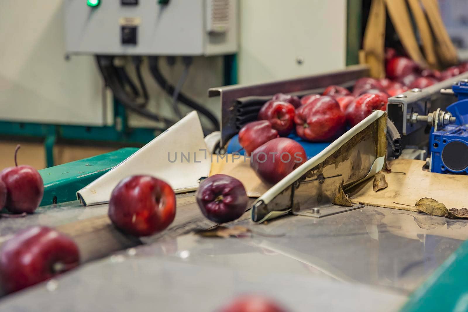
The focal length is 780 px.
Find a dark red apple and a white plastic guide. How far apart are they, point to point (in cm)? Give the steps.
Dark red apple: pixel (142, 205), depth ≈ 86.3 cm
White plastic guide: pixel (159, 162), depth ≈ 106.2 cm
Gap across the image ≈ 4.6 cm
Depth gap = 106.2 − 86.3 = 19.9 cm
Total distance = √(gap across the image² + depth gap²) = √(4.6² + 19.9²) = 20.4 cm
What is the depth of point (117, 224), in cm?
88.6
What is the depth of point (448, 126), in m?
1.114
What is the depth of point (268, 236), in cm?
90.2
